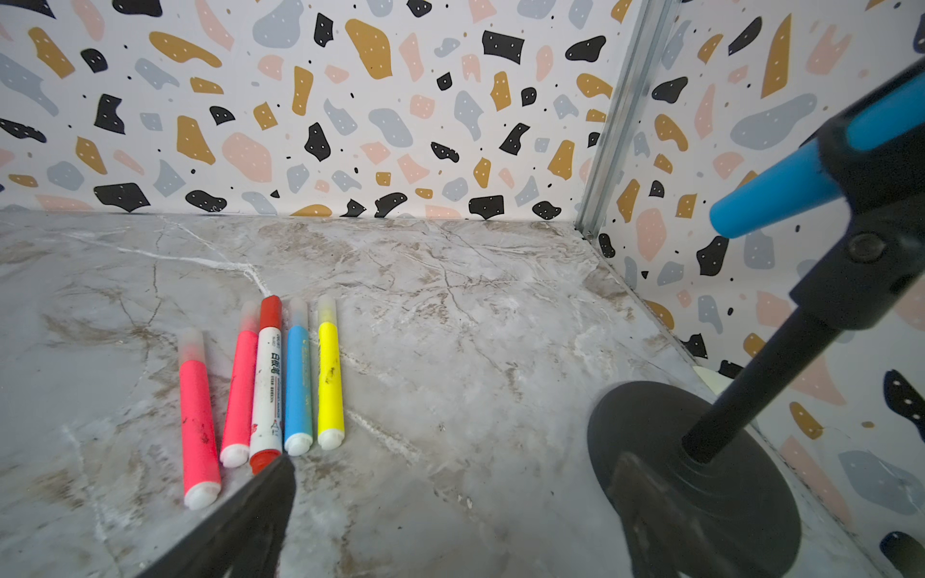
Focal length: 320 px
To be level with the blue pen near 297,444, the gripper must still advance 69 mm.
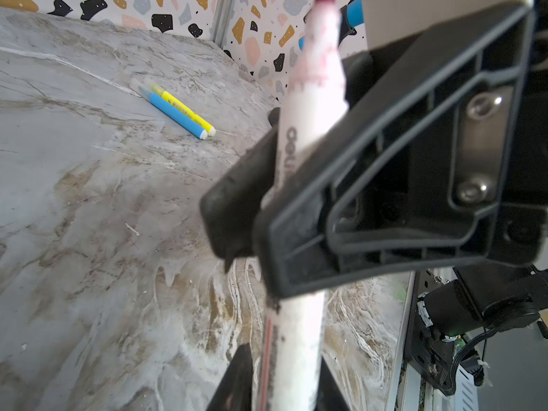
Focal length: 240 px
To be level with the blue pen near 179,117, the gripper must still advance 333 mm.
